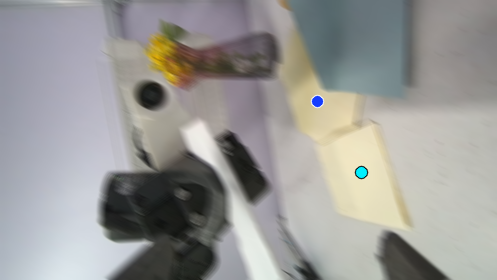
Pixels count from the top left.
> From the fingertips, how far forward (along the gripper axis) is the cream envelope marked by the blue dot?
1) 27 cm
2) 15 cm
1
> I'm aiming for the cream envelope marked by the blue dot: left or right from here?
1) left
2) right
2
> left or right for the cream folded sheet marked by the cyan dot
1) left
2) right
2
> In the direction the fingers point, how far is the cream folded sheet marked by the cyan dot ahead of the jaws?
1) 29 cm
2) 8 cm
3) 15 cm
3
